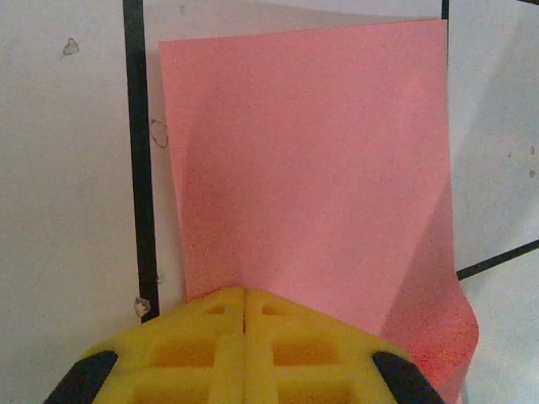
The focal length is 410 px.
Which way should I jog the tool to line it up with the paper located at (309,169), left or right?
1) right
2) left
1
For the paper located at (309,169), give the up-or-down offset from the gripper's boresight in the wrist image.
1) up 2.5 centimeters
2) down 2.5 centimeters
1
